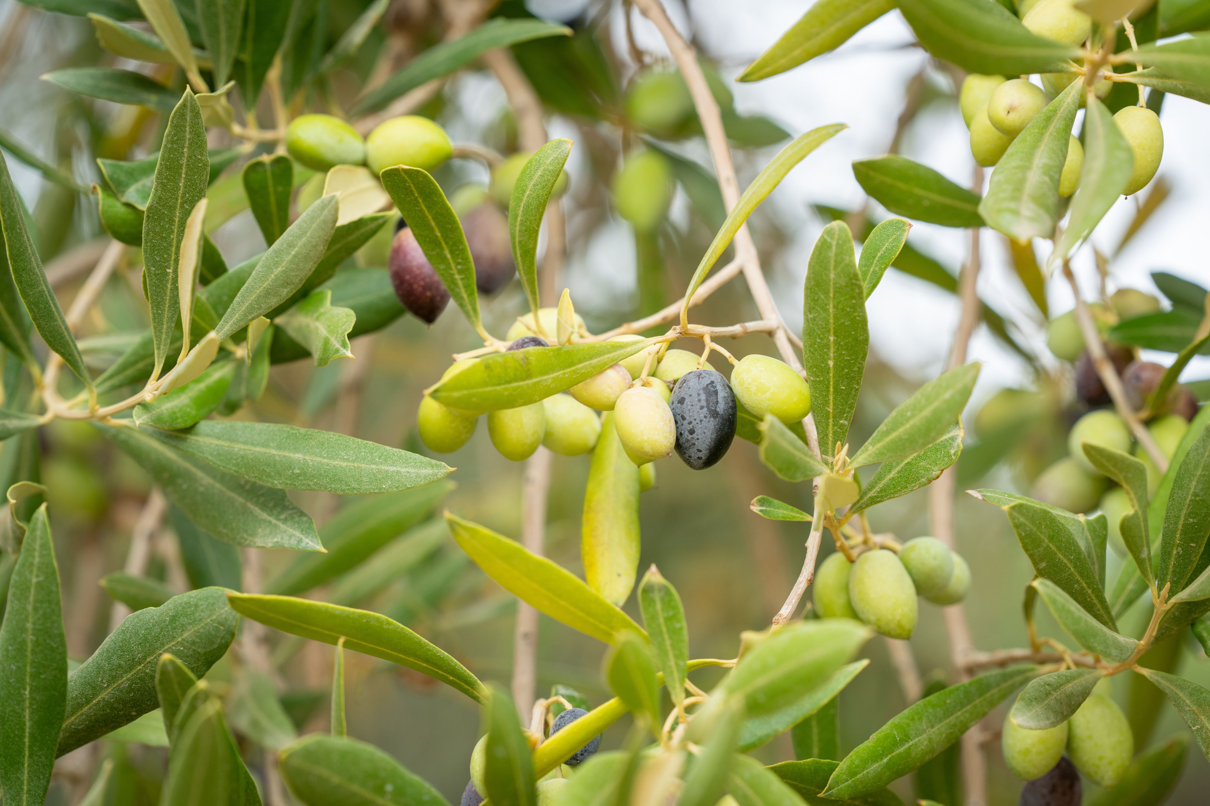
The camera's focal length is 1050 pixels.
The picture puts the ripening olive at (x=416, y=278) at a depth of 22.5 cm.
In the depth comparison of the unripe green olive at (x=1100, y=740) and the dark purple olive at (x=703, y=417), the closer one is the dark purple olive.
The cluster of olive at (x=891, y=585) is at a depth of 20.5 cm.
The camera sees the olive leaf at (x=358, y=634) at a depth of 18.0 cm.
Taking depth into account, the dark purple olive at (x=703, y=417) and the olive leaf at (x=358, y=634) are 7.0 cm apart.
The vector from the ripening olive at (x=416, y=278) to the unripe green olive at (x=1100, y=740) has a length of 17.2 cm.
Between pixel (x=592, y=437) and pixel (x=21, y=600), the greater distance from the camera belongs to pixel (x=592, y=437).
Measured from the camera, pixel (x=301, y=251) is 18.4 cm away.
